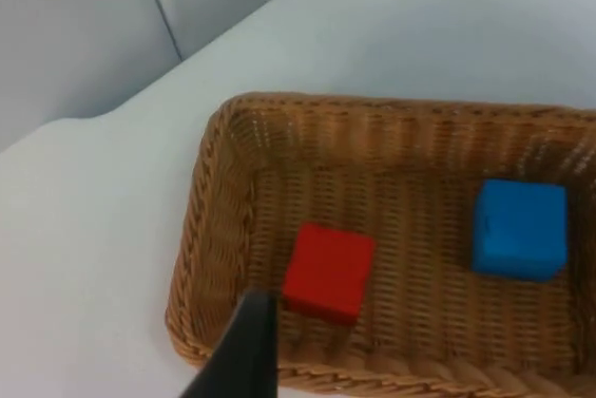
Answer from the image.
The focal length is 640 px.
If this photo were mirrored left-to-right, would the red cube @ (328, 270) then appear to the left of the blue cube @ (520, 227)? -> No.
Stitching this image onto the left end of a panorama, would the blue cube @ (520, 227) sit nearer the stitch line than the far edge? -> Yes.
